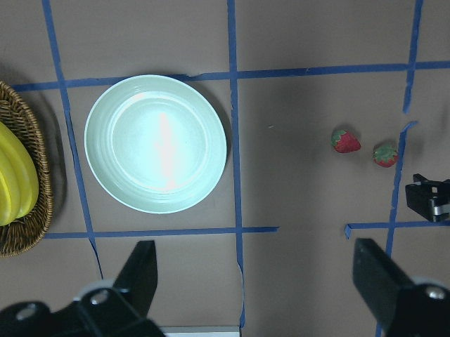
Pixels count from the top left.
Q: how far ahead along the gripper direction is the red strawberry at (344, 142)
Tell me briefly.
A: Approximately 29.5 cm.
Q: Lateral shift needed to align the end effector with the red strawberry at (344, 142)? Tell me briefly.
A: 13.5 cm right or so.
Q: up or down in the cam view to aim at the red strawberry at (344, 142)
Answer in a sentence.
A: The answer is up.
